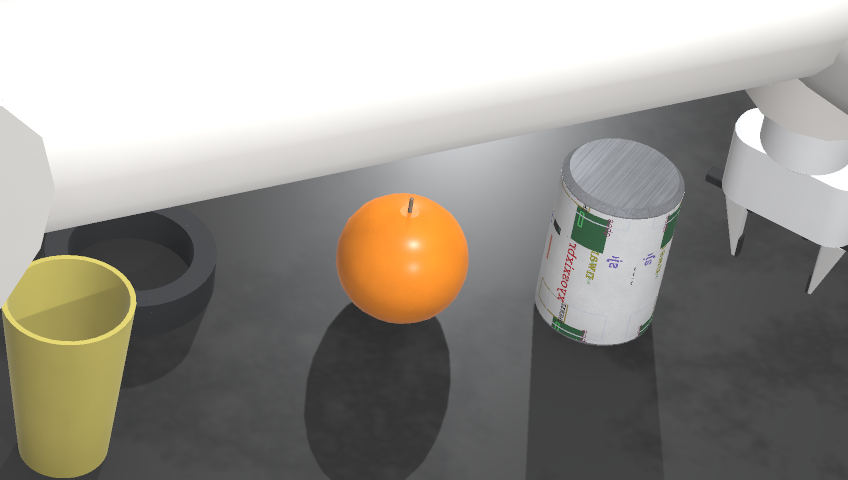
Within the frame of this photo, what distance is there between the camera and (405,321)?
1382 millimetres

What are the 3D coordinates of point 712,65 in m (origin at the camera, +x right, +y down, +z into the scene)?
(0.128, -0.077, 1.020)

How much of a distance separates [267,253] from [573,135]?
25.3 centimetres

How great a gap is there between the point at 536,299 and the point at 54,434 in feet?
1.087

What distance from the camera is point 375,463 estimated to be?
1.313 meters

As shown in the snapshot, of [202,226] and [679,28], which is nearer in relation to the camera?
[679,28]

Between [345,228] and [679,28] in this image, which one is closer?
[679,28]

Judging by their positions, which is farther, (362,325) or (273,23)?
(362,325)

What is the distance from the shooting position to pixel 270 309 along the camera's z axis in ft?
4.594

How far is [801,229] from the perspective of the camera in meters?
1.243

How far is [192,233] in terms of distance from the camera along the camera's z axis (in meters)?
1.408

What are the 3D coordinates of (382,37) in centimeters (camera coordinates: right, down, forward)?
(-1.6, -7.7, 87.4)

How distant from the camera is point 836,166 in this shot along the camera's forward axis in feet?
3.963

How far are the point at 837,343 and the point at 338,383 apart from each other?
32.1 cm

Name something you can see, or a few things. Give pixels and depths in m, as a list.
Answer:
- can (608, 241): 1.354 m

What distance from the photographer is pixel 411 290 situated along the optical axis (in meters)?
1.360

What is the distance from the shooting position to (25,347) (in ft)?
3.952

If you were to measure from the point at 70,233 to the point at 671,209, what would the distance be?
1.186 feet
